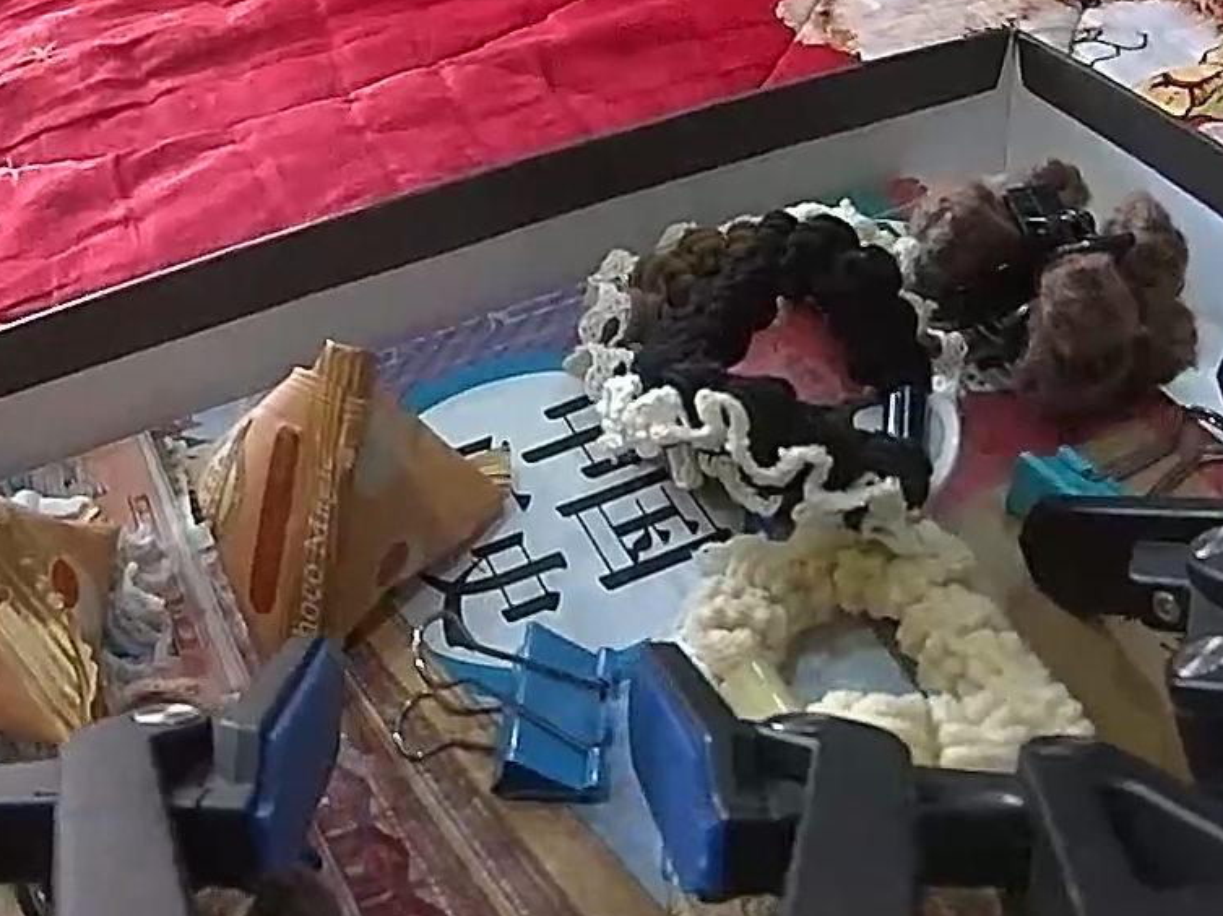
Input: If you tore the picture into two strips with a vertical tear separating the cream scrunchie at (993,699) from the tan pyramid snack packet at (325,492), which strip would the tan pyramid snack packet at (325,492) be on, the left or right strip? Answer in JSON.
Output: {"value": "left"}
Input: Using only one horizontal arrow key, which one, right or left, walks a crosshair from the cream scrunchie onto the tan pyramid snack packet at (325,492)? Answer in JSON.
Output: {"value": "left"}
